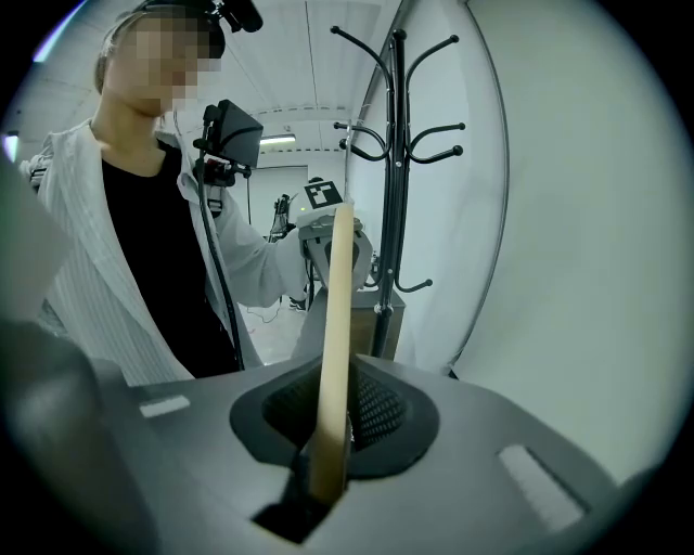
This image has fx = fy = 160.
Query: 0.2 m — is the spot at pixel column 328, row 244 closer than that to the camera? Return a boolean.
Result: false
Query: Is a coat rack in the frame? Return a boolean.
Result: true
